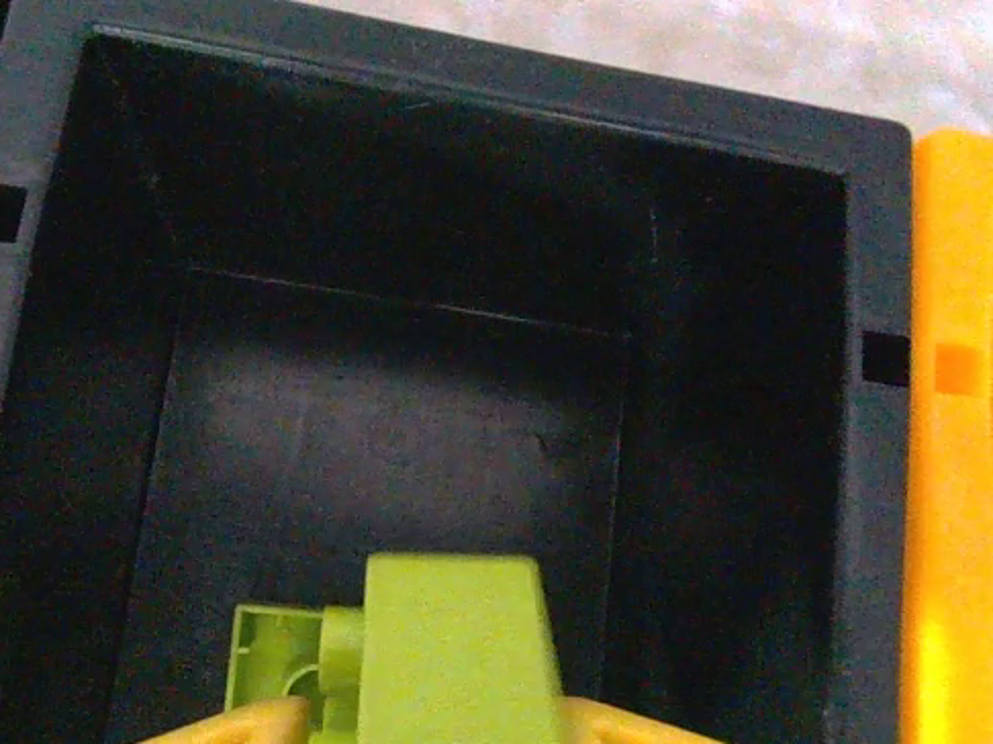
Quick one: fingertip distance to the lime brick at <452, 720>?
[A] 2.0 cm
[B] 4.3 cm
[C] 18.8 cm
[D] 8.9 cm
A
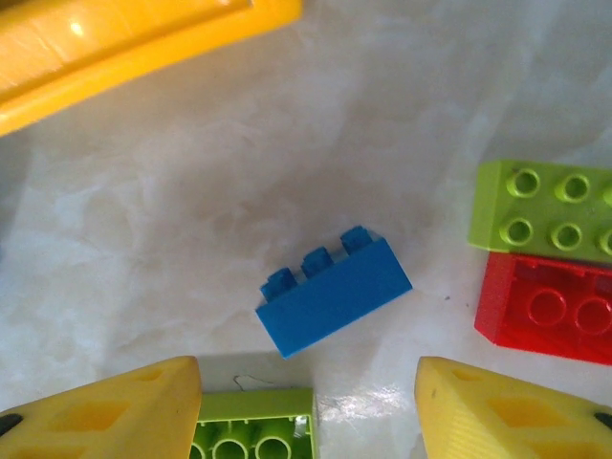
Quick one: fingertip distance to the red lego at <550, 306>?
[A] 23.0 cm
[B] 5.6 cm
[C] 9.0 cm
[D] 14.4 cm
C
